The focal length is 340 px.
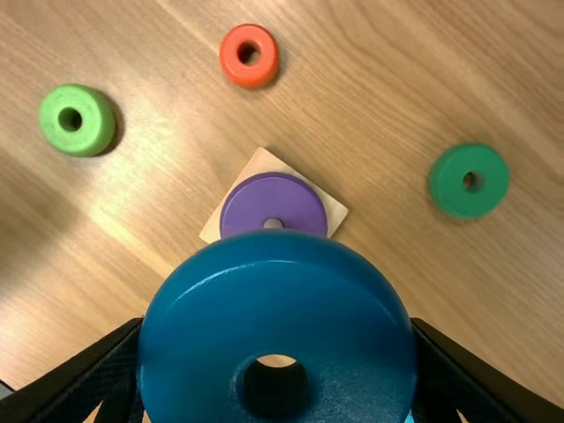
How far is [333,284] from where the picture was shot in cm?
7.0

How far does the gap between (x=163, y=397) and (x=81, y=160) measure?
0.248 meters

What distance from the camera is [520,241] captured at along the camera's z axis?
28.2cm

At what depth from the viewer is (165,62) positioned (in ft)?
0.854

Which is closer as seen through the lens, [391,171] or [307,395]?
[307,395]

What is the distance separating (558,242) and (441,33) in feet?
0.646

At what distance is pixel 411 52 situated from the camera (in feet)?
0.844

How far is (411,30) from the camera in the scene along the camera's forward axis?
255 millimetres

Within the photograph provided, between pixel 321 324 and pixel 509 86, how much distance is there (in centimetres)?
28.2

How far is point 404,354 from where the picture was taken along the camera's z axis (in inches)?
2.99

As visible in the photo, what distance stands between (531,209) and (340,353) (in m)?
0.284

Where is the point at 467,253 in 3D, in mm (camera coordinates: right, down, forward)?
(160, 34, 284)

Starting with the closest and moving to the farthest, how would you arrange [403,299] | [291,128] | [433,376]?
[433,376] < [291,128] < [403,299]

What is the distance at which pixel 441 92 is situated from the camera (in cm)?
26.2

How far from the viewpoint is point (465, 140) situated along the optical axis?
268mm

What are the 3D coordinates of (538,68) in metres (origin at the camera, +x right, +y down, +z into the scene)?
(0.200, -0.111, 0.258)

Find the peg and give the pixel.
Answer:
(274,225)
